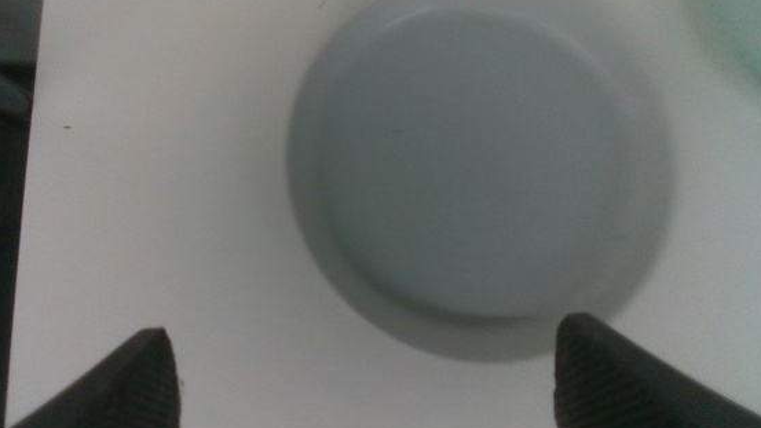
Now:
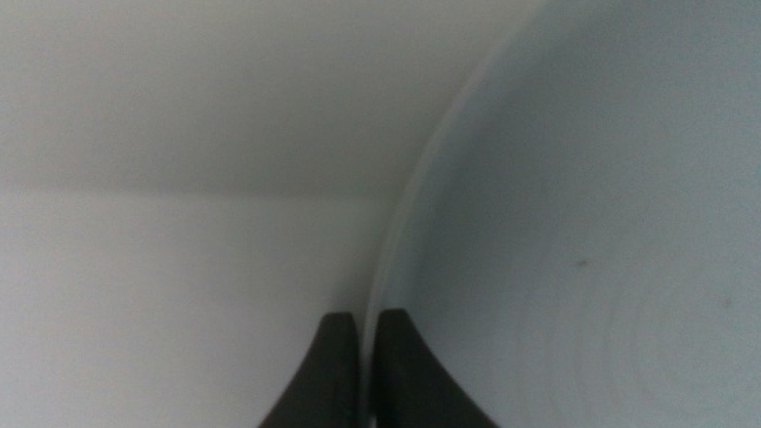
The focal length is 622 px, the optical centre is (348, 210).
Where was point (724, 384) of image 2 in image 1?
[487, 222]
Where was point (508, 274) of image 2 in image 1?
[377, 171]
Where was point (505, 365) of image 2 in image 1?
[379, 211]
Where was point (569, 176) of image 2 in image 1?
[399, 130]
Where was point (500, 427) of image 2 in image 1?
on the gripper
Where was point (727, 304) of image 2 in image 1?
[480, 182]
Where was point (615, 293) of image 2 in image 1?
[426, 178]
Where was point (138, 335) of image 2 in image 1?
[229, 186]
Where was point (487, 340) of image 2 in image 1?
[370, 199]
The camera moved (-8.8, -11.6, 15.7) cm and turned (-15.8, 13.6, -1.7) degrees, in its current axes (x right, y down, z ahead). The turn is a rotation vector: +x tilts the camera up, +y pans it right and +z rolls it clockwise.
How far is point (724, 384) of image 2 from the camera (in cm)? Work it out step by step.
Match in image 1: (487, 222)
Lens distortion: small
Without the rotation = (487, 222) rotated by (15.8, -13.6, 1.7) degrees = (340, 50)
Disparity in x = 340 - 724 = -384 px
Pixels from centre = 340 - 348 = -8 px
Depth = (focal length * move right - pixels from centre * move ahead) / disparity = (622 * (-8.8) - (-8) * 15.7) / (-384) = (-5473.6 - (-125.6)) / (-384) = -5348 / (-384) = 13.9 cm
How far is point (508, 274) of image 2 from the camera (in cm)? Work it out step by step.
Match in image 1: (377, 171)
Lens distortion: small
Without the rotation = (377, 171) rotated by (15.8, -13.6, 1.7) degrees = (228, -13)
Disparity in y = -13 - 274 = -287 px
Pixels from centre = -13 - 210 = -223 px
Depth = (focal length * move down - pixels from centre * move ahead) / disparity = (622 * (-11.6) - (-223) * 15.7) / (-287) = (-7215.2 - (-3501.1)) / (-287) = -3714.1 / (-287) = 12.9 cm
